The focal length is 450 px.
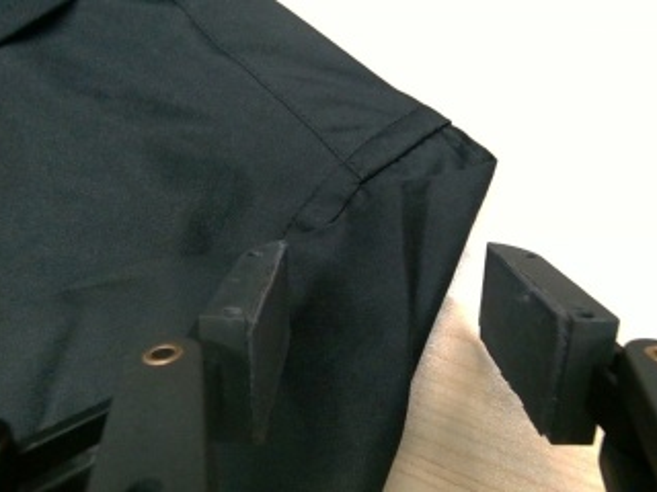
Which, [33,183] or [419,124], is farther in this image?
[419,124]

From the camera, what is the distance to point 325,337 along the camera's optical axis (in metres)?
0.098

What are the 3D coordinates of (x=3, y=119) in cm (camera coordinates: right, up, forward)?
(-9.5, 3.7, 13.4)

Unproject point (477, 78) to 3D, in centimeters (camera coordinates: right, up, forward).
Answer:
(4.9, 5.5, 14.5)

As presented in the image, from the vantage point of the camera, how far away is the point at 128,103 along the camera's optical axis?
13.6 centimetres

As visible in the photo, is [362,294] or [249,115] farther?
[249,115]

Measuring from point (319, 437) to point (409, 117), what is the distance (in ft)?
0.315

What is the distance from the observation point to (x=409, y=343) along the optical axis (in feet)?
0.349

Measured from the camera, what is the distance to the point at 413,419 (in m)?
0.101

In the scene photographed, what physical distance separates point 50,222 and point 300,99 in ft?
0.250

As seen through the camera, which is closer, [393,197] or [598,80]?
[393,197]

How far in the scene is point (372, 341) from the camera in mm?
102

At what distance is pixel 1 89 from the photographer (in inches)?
5.47

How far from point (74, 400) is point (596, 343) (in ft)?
0.310

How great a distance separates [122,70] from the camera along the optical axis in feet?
0.462

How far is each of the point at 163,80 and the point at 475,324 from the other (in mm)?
116

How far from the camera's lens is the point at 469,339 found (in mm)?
110

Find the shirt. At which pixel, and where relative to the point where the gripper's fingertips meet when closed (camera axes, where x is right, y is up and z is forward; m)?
(118, 175), offset (-0.071, 0.026, 0.013)
